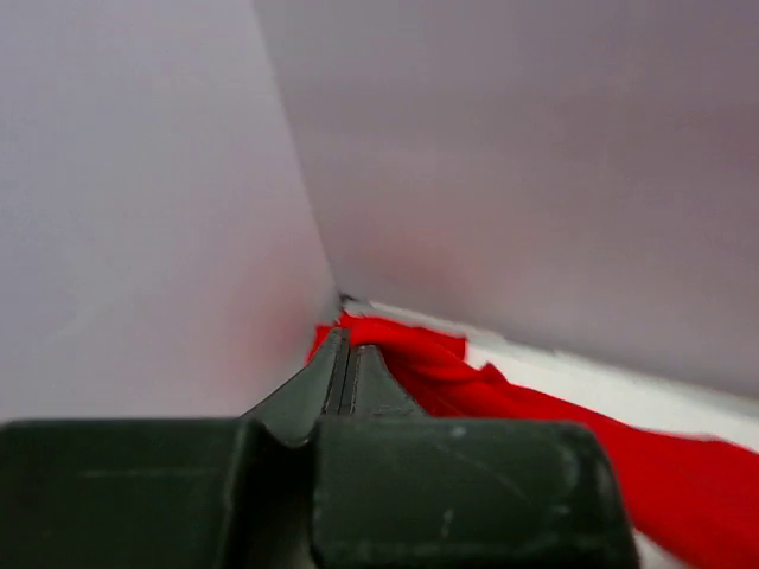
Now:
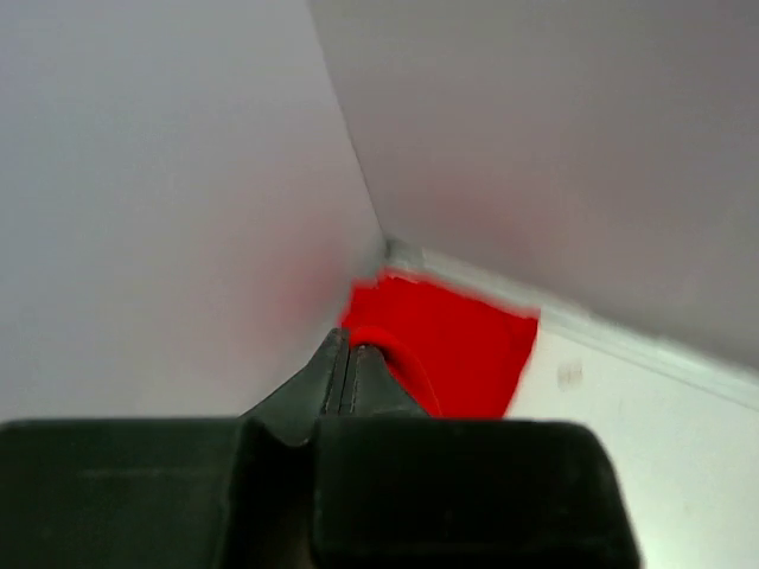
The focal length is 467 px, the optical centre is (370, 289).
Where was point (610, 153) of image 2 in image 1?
[501, 210]
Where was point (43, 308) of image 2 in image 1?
[101, 328]
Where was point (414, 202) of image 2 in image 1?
[363, 256]
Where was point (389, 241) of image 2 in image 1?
[342, 295]
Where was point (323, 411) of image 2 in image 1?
on the gripper
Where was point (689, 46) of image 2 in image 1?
[535, 144]
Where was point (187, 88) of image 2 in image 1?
[208, 169]
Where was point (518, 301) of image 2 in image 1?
[450, 328]
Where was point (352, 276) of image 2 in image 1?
[313, 321]
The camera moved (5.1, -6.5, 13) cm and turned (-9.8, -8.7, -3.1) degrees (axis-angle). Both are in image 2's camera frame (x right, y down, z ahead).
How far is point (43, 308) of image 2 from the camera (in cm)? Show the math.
Match in image 1: (101, 328)
Lens distortion: small
With the camera's turn undone = (101, 328) rotated by (9.8, 8.7, 3.1) degrees = (188, 236)
Shift in x = 188 - 43 = 145 px
Pixels from centre = 188 - 370 = -182 px
Depth = (focal length * move right - pixels from centre * move ahead) / shift = (467 * 5.1 - (-182) * 13) / 145 = (2381.7 - (-2366)) / 145 = 4747.7 / 145 = 32.7 cm
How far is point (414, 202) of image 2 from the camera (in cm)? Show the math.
Match in image 1: (363, 256)
Lens distortion: small
With the camera's turn undone = (363, 256) rotated by (9.8, 8.7, 3.1) degrees = (439, 175)
Shift in y = 175 - 202 = -27 px
Pixels from centre = 175 - 289 = -114 px
Depth = (focal length * move down - pixels from centre * move ahead) / shift = (467 * (-6.5) - (-114) * 13) / (-27) = (-3035.5 - (-1482)) / (-27) = -1553.5 / (-27) = 57.5 cm
